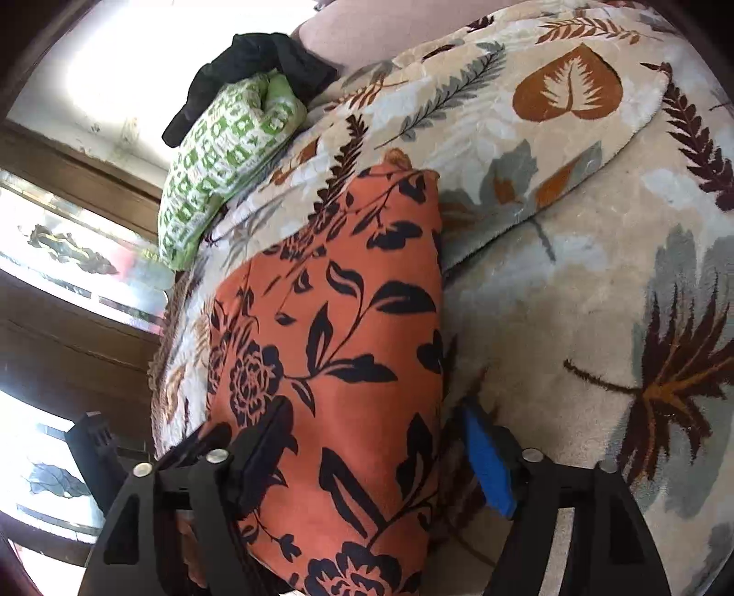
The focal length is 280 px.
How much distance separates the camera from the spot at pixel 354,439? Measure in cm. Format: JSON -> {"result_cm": 10.8}
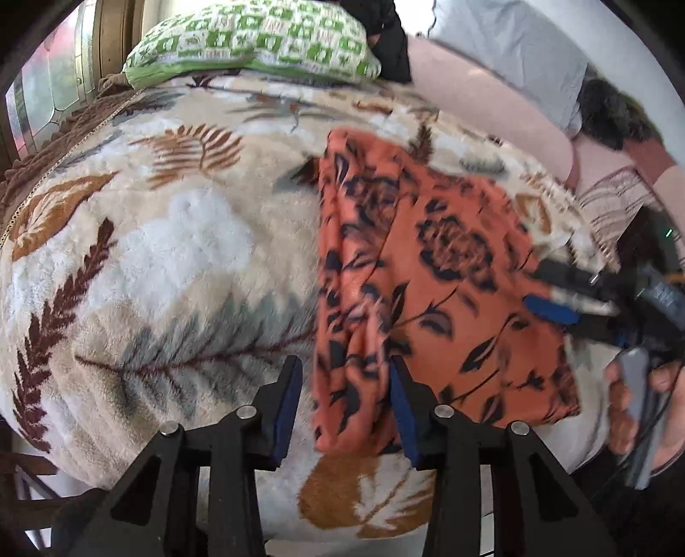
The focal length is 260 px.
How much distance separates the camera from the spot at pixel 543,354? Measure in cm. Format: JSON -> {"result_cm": 15.6}
